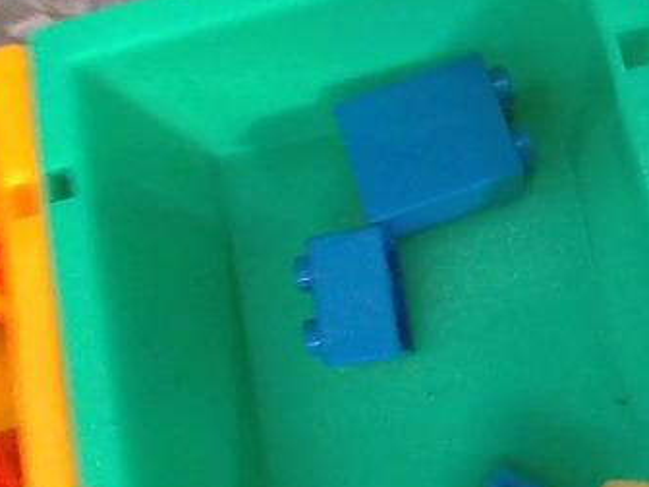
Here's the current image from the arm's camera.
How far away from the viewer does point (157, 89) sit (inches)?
6.8 in.
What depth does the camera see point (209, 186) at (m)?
0.211 m.
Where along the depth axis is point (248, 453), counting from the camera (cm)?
19.8 cm.
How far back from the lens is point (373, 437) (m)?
0.204 m.
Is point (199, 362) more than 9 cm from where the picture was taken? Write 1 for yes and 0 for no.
1
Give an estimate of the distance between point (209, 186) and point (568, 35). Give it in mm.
103 mm.
